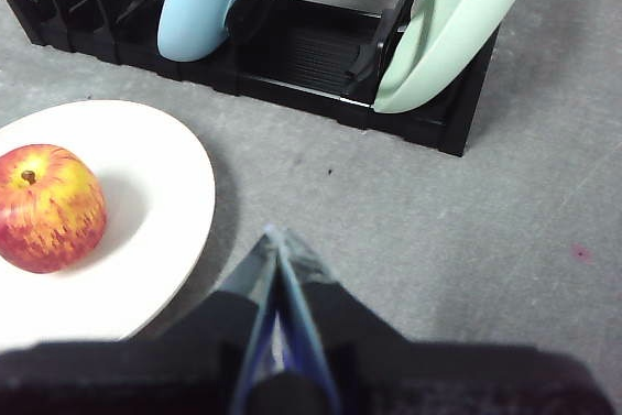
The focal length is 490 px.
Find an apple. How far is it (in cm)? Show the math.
Pixel: (35, 199)
Endpoints: (4, 155), (75, 261)
Apparent size = sqrt((75 - 4)^2 + (261 - 155)^2) = 128 px
Physical size: about 7.5 cm
Depth = focal length * physical size / apparent size = 490 * 7.5 / 128 = 28.7 cm
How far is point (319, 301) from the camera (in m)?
0.092
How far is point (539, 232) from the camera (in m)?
0.304
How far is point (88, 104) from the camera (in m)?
0.373
